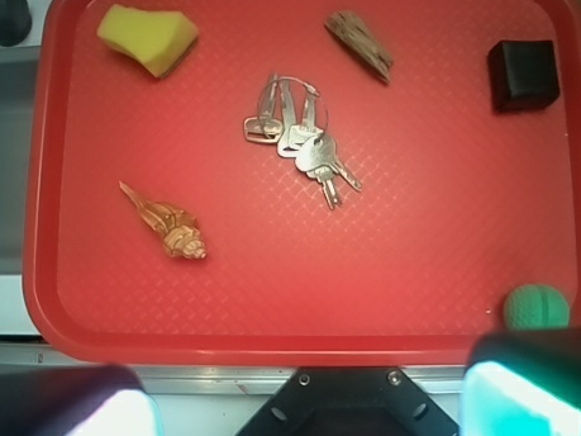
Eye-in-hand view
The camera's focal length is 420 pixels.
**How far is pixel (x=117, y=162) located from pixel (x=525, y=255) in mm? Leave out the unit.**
287

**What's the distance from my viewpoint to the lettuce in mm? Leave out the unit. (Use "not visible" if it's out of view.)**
not visible

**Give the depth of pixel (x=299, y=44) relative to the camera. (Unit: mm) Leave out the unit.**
301

